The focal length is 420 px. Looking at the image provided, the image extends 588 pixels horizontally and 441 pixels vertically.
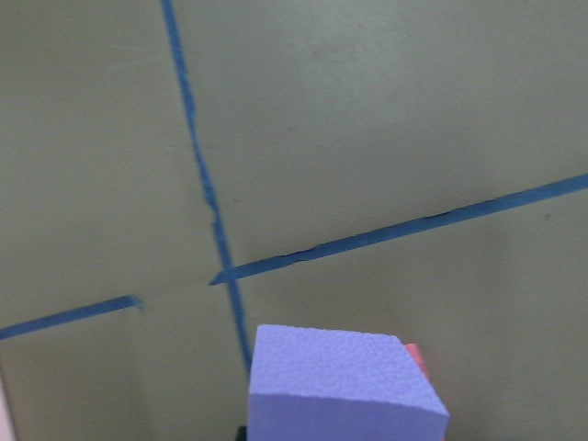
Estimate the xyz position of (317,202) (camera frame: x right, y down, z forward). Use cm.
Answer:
(1.9, -1.4, 35.7)

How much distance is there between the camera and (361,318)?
1.118ft

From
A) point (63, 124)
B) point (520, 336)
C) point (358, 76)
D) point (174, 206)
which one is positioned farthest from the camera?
point (63, 124)

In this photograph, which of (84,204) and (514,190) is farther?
(84,204)

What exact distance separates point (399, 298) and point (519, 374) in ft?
0.328

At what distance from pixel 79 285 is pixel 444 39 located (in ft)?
1.287

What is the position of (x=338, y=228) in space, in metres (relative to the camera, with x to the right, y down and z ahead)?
(0.036, 0.008, 0.351)

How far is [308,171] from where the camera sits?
0.361m

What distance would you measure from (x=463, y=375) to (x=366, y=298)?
91 millimetres

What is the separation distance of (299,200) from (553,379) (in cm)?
23.2

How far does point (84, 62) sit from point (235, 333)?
1.013 ft

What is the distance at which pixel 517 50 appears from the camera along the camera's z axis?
0.329 meters

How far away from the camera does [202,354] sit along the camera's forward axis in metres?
0.371

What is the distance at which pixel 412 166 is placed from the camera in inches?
13.43

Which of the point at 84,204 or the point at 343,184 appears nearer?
the point at 343,184

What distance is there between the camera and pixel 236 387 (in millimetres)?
361

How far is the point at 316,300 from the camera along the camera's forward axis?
1.151 feet

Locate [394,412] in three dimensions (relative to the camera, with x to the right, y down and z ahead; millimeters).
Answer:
(37, 72, 158)

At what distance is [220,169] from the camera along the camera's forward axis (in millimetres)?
381

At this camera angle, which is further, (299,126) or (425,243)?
(299,126)

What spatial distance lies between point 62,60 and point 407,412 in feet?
1.498

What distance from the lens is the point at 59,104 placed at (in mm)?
429

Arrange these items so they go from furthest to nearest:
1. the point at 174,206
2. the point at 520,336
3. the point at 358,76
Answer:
the point at 174,206 > the point at 358,76 > the point at 520,336
